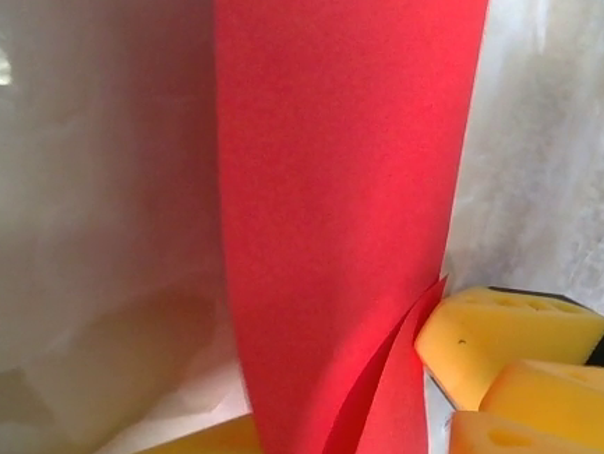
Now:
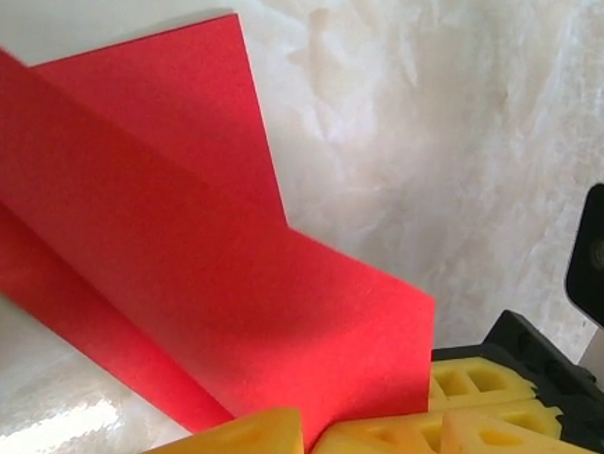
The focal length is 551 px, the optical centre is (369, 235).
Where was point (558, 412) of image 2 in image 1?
moved
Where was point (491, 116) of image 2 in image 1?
[593, 104]
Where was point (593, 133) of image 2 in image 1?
out of view
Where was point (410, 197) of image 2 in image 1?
[508, 174]
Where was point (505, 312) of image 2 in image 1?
moved
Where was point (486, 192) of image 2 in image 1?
[568, 184]
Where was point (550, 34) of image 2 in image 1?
out of view
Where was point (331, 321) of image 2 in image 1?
moved
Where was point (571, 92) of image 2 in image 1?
out of view
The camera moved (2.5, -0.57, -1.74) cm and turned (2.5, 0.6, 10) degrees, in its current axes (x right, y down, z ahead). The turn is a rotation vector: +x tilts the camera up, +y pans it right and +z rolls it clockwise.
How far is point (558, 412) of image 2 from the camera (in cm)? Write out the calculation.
Same point in image 1: it moved, so can't triangulate
Depth by eye: about 14.1 cm
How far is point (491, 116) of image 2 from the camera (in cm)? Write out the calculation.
Same point in image 1: (593, 104)
Lens distortion: small
Without the rotation = (593, 104) rotated by (-2.5, -0.6, -10) degrees = (560, 94)
Disparity in x = 560 - 491 = 69 px
Pixels from centre = 560 - 369 = 191 px
Depth = (focal length * move right - pixels from centre * move ahead) / disparity = (551 * 2.5 - 191 * (-1.74)) / 69 = (1377.5 - (-332.34)) / 69 = 1709.84 / 69 = 24.8 cm
